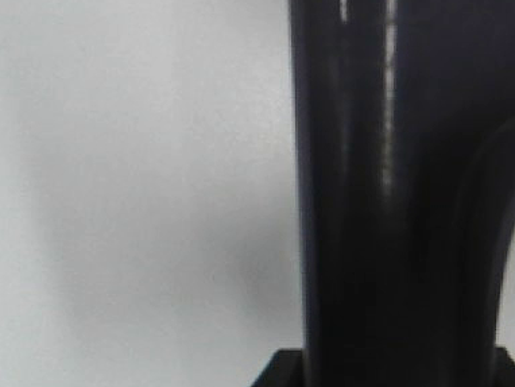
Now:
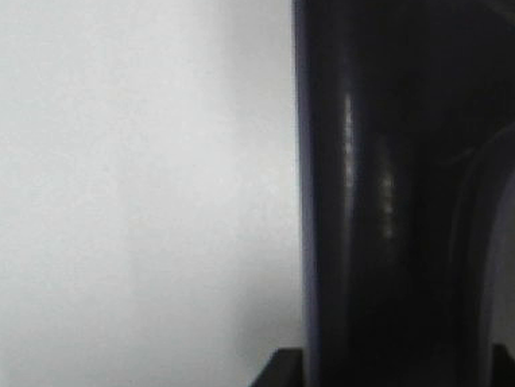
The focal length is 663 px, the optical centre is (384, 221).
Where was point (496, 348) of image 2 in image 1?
on the gripper
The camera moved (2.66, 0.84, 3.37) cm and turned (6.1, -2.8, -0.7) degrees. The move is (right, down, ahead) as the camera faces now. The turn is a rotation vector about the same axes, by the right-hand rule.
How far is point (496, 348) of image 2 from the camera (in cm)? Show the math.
Match in image 1: it moves with the camera, so can't triangulate
Estimated depth ~ 11.6 cm
